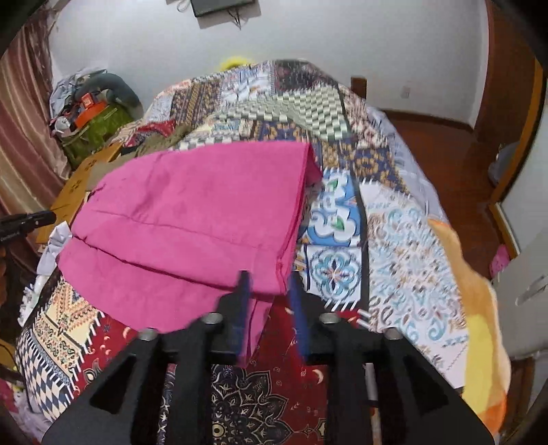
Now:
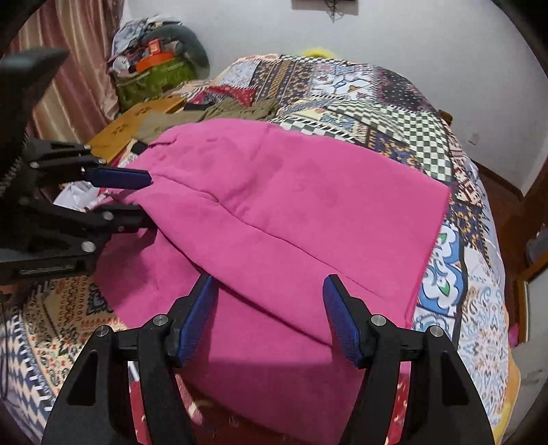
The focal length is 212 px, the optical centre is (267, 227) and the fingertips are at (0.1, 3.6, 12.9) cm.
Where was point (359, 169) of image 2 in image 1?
[229, 159]
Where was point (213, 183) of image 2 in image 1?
[125, 206]
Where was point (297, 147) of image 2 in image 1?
[180, 161]
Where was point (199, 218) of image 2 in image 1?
[117, 232]
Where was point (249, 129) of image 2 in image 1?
[148, 162]
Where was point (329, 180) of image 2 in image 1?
[206, 175]
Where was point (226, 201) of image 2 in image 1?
[133, 215]
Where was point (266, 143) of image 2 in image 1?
[157, 167]
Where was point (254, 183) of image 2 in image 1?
[152, 197]
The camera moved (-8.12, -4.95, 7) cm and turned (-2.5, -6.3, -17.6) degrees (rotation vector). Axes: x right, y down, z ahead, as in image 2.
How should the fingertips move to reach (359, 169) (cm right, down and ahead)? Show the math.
In image 1: (229, 159)
Lens distortion: too large to triangulate
Depth ≈ 17.0 cm
Right of the camera ≈ 8.1 cm
Down from the camera ≈ -5.1 cm
Offset = (right, down, depth) − fingertips = (8.1, -5.1, 17.0) − (0.1, 3.6, 12.9) = (8.0, -8.7, 4.1) cm
Would the fingertips close on that exact spot? no
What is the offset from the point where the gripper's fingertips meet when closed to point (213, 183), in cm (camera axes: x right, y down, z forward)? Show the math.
In image 1: (125, 206)
Lens distortion: too large to triangulate
Depth ≈ 15.1 cm
Right of the camera ≈ -4.0 cm
Down from the camera ≈ -3.2 cm
Offset = (right, down, depth) − fingertips = (-4.0, -3.2, 15.1) − (0.1, 3.6, 12.9) = (-4.1, -6.8, 2.2) cm
Would the fingertips close on that exact spot? no
